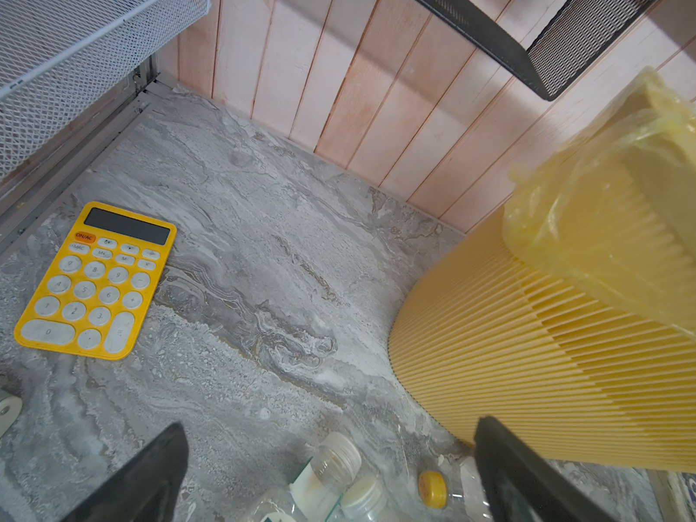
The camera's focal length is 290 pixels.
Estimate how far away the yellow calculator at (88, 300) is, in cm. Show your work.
Physical size ≈ 13.8 cm
Edge pixels: (68, 352), (124, 209)
Size in pixels = √((124 - 68)² + (352 - 209)²) = 154 px
Depth = focal length · physical size / size in pixels = 290 · 13.8 / 154 = 26.0 cm
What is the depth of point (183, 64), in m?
0.456
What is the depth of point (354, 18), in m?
0.380
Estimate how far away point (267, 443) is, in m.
0.283
